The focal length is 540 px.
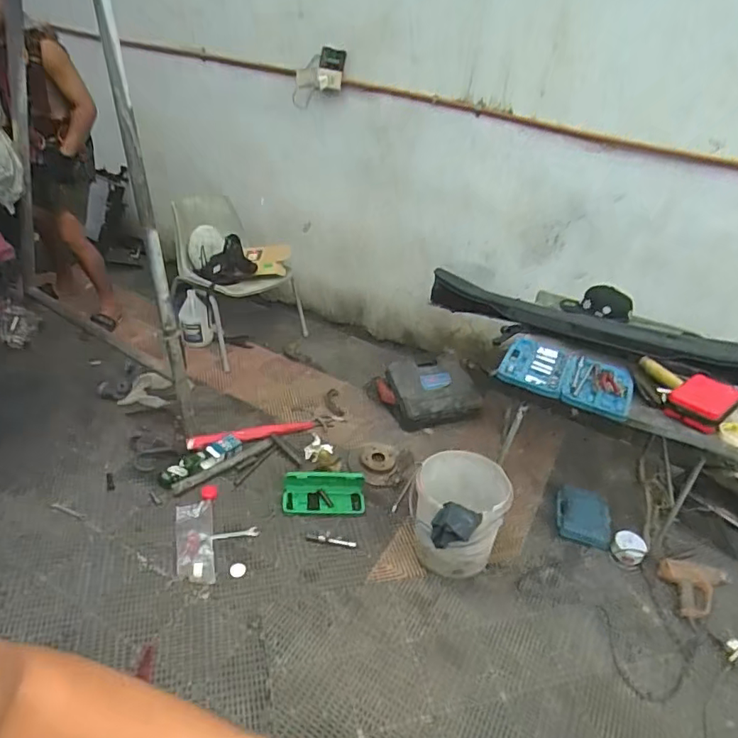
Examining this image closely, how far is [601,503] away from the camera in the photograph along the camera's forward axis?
207.5 cm

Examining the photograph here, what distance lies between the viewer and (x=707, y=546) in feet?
6.446

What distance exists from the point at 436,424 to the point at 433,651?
1024mm

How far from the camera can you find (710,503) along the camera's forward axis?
6.739ft

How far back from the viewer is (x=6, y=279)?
2.231m

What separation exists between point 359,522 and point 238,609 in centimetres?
51.5

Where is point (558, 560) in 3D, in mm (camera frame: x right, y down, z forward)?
(665, 673, 1885)

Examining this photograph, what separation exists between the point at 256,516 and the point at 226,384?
82.3 cm

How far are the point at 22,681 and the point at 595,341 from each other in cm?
183.7

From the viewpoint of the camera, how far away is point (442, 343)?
2.820 metres

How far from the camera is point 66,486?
1.856 metres

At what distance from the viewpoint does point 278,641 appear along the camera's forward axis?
151.6 centimetres

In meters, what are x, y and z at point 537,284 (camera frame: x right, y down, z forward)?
(0.766, -0.382, 2.447)

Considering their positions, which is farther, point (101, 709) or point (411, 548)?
point (411, 548)

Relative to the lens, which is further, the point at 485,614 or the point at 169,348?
the point at 169,348

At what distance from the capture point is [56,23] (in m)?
2.082

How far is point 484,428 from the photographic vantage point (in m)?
2.306

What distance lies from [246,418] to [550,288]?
1483mm

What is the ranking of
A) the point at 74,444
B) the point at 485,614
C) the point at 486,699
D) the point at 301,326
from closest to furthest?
the point at 486,699 < the point at 485,614 < the point at 74,444 < the point at 301,326

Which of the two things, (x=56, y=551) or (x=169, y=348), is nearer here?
(x=56, y=551)

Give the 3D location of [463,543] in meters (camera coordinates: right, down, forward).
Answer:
(0.281, 0.520, 1.606)

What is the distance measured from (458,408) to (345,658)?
117.9 cm

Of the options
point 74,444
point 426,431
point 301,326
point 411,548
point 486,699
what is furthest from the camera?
point 301,326
